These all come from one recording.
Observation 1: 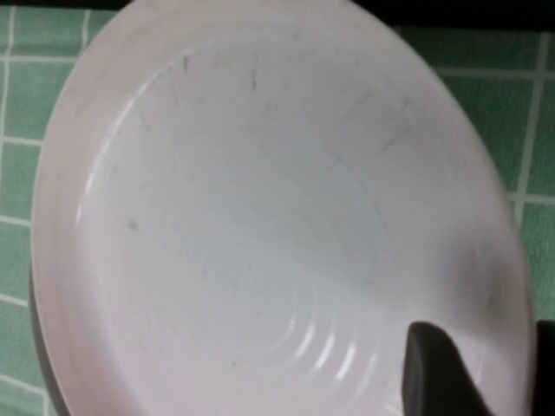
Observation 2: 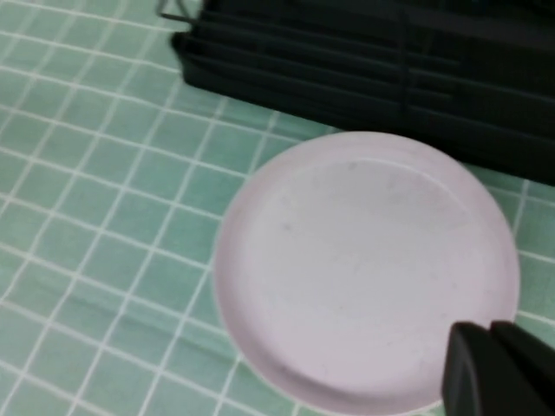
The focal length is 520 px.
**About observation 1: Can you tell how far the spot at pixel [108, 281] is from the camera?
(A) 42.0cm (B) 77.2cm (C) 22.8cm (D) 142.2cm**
C

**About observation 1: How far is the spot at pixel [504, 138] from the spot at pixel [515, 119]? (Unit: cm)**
0.7cm

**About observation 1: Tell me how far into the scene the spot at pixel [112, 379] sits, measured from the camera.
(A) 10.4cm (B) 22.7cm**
B

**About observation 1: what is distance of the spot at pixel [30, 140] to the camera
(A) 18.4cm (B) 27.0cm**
B

